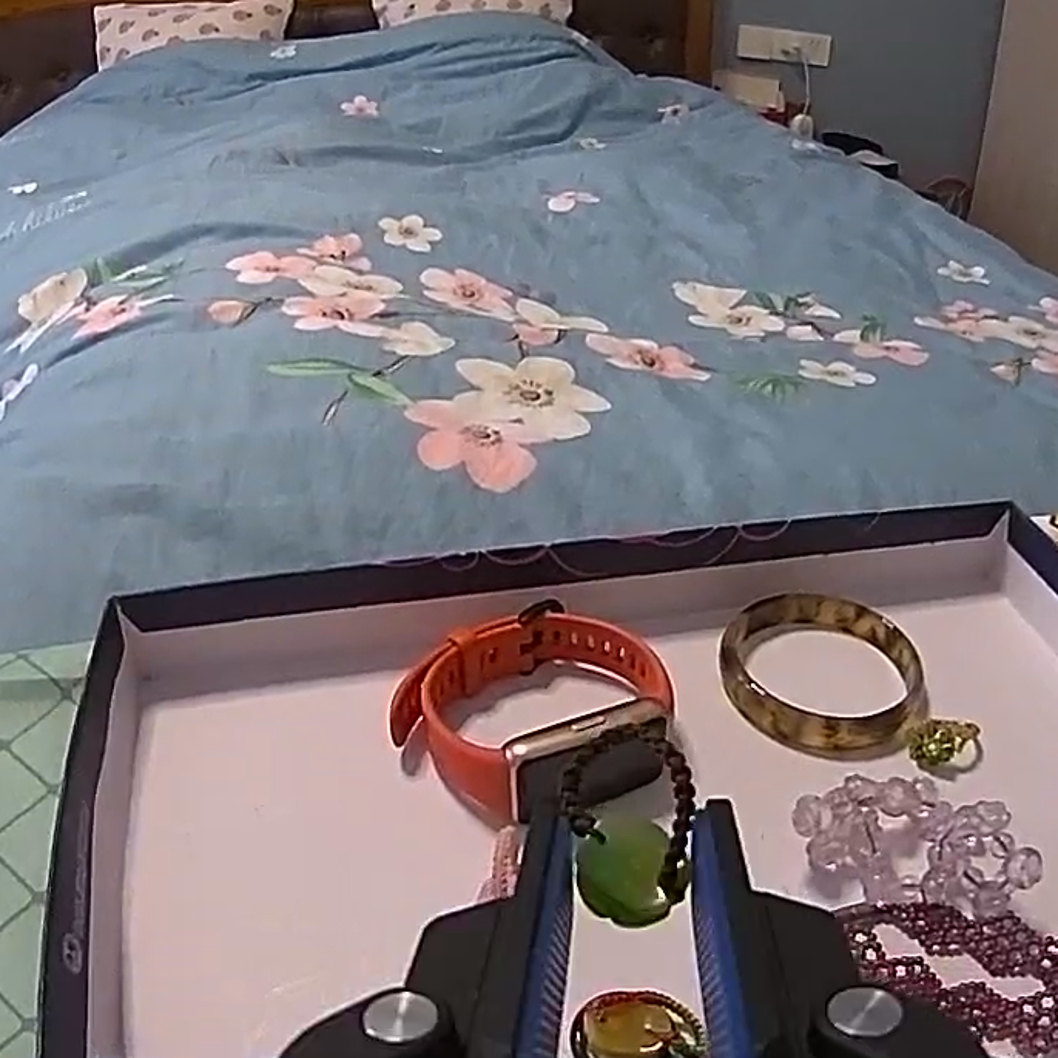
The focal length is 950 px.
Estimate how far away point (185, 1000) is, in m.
0.18
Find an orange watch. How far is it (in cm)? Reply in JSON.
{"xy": [491, 651], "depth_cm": 26.3}
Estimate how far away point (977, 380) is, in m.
0.71
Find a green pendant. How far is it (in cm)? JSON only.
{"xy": [619, 861], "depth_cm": 12.6}
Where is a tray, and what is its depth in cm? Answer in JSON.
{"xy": [250, 875], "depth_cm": 21.0}
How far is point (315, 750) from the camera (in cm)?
24.3
